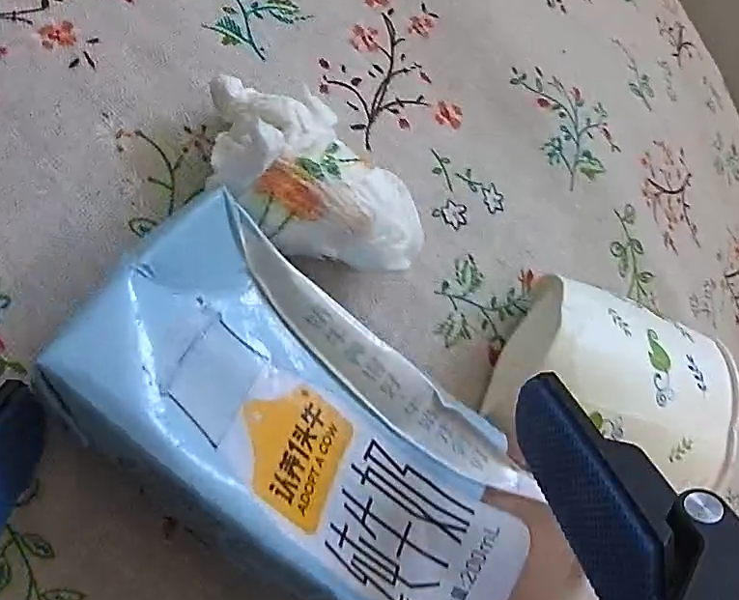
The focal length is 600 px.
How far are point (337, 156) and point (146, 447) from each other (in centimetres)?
7.3

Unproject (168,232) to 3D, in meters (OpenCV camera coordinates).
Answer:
(-0.035, -0.012, 0.100)

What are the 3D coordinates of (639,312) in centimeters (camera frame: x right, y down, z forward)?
(8.1, 0.6, 16.5)

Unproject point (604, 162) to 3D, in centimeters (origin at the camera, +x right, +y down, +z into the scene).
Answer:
(9.2, -5.0, 21.3)

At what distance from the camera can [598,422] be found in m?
0.142

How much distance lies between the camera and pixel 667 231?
0.776ft

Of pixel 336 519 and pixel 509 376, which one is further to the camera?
pixel 509 376

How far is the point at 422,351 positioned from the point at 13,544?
109mm

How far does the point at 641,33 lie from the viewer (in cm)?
25.6

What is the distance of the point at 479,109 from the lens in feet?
0.616

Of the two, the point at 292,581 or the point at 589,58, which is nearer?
the point at 292,581

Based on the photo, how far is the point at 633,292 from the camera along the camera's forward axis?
214 millimetres

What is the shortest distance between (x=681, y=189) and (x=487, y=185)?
128 mm

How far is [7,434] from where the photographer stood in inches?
3.51

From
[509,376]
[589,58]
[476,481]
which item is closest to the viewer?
[476,481]

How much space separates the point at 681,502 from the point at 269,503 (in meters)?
0.067

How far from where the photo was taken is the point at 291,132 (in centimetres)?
12.2

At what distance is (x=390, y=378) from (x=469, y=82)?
0.369ft

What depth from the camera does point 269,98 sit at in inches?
4.91

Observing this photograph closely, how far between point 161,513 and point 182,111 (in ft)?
0.311

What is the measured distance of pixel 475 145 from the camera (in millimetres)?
184

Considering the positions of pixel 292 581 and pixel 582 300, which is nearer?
pixel 292 581

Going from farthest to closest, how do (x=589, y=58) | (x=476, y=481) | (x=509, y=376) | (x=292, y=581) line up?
(x=589, y=58), (x=509, y=376), (x=476, y=481), (x=292, y=581)
